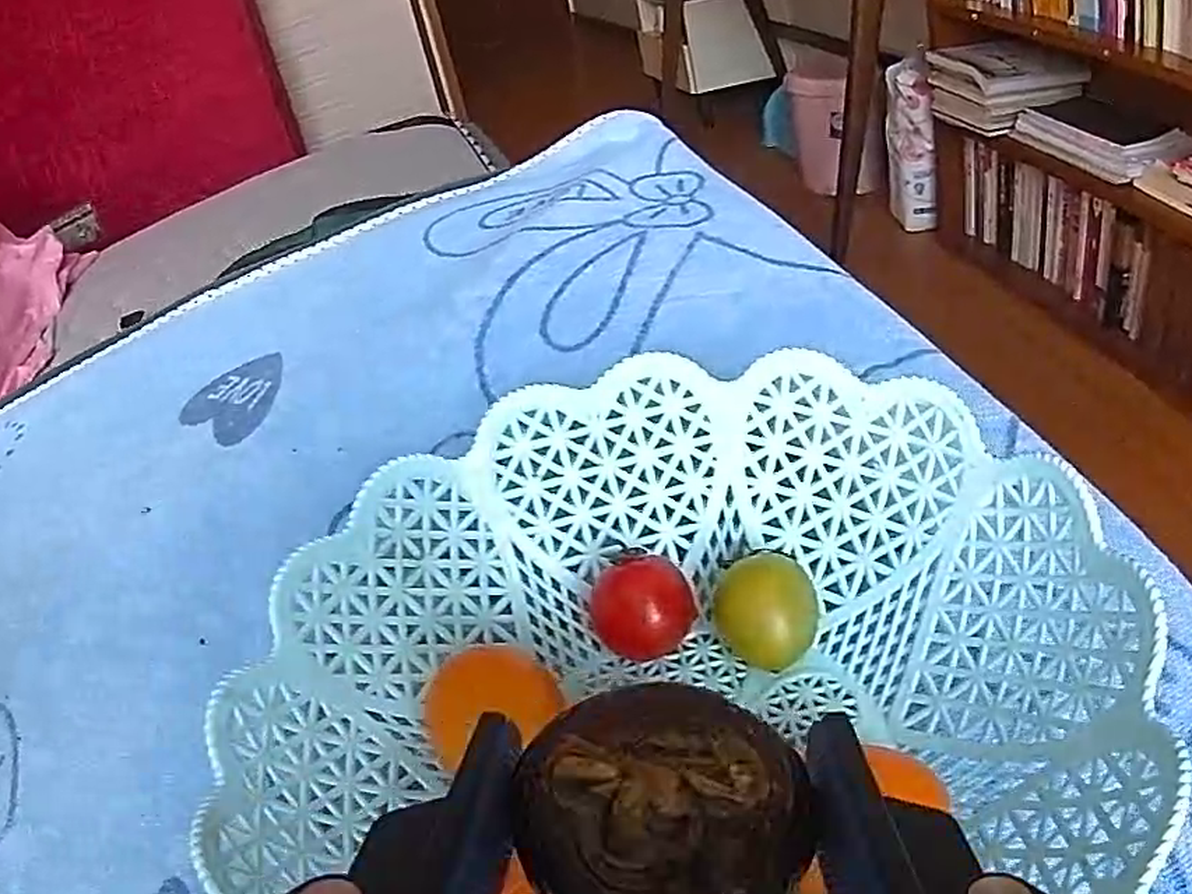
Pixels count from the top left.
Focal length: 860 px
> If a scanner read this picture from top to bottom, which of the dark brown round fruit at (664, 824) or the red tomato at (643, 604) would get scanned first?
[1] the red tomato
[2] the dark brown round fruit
1
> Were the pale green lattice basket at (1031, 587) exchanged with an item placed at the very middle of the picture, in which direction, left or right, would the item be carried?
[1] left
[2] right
2
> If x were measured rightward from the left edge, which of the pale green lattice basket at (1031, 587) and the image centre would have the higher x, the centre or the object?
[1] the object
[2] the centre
1
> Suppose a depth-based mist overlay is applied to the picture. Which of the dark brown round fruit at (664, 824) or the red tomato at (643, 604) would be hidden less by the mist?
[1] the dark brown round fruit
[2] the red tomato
1
